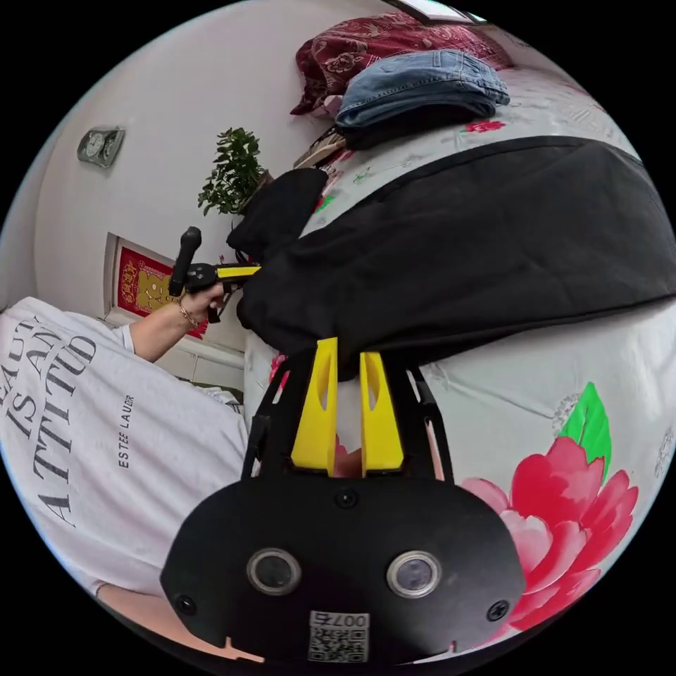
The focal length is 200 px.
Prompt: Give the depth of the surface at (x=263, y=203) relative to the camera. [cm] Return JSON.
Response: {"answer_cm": 50.9}

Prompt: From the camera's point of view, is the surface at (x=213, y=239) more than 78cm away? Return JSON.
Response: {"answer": true}

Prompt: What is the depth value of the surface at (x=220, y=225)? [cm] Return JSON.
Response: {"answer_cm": 105.7}

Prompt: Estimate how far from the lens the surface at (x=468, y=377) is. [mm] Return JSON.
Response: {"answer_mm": 118}

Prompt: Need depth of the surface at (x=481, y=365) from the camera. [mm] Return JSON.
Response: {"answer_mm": 115}

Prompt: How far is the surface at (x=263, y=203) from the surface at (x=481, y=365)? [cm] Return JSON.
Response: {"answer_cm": 69.4}

